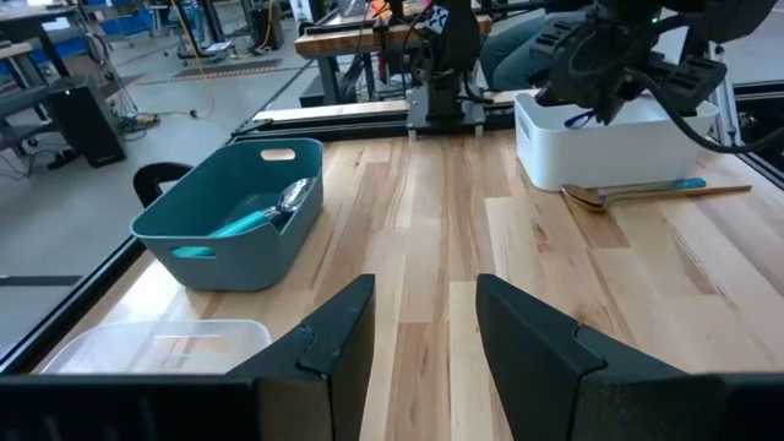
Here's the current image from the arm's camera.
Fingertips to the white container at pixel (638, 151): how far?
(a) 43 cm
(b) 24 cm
(a)
